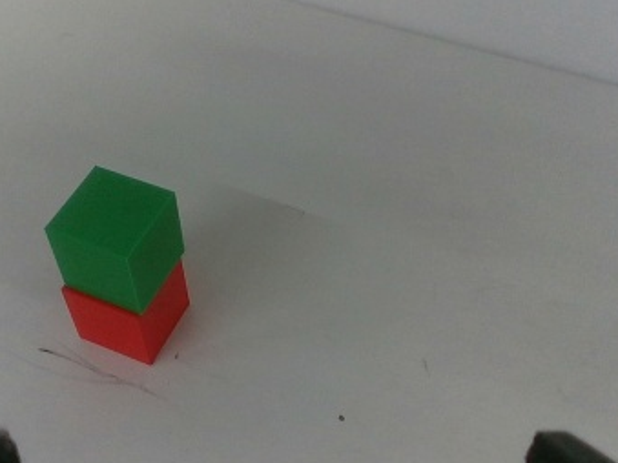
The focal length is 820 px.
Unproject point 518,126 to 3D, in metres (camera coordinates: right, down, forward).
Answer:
(0.148, -0.074, 0.608)

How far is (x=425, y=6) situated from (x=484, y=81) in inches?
3.15

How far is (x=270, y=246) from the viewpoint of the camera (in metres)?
0.54

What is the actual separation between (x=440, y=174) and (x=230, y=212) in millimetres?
146

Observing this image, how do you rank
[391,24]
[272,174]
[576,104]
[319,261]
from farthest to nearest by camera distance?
[391,24] > [576,104] > [272,174] > [319,261]

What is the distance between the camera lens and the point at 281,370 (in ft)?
1.56

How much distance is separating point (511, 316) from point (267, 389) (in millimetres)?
153

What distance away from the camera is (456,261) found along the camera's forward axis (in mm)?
529

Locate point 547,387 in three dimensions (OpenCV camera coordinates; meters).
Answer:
(0.132, 0.087, 0.473)

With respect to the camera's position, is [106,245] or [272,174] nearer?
[106,245]

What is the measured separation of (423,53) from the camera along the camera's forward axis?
0.65m

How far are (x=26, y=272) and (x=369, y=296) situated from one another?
0.22 m

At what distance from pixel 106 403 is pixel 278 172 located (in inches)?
8.01

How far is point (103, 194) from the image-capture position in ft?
1.37

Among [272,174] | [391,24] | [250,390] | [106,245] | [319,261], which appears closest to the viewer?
[106,245]

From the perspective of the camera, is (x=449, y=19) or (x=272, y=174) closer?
(x=272, y=174)

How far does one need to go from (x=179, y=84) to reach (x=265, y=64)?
6.8cm

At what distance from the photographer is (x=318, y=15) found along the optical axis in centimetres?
67.7

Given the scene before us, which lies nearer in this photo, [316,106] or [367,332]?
[367,332]

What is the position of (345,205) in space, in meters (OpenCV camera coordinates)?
(0.024, -0.018, 0.557)

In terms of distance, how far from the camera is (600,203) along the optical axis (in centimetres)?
56.3

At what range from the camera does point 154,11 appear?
68.2cm

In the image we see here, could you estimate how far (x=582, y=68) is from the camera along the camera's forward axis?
64.5 cm
